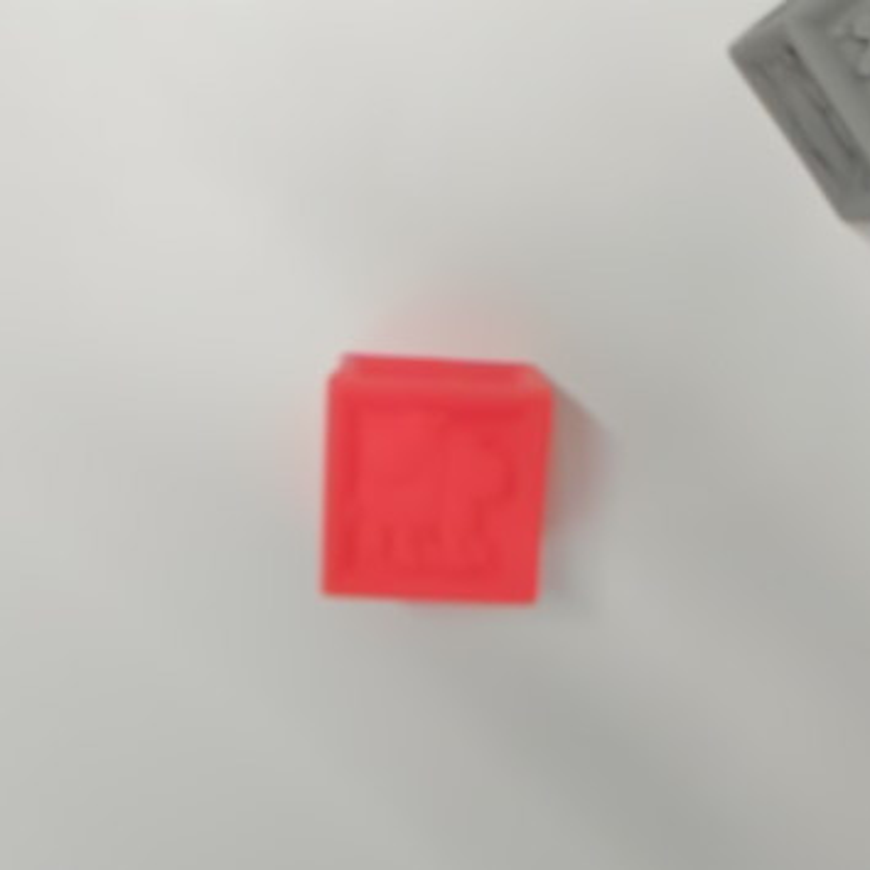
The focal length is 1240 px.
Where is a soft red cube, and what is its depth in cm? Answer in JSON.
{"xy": [436, 497], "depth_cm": 29.6}
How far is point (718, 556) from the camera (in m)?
0.355
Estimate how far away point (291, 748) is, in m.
0.372
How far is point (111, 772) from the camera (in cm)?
37.4
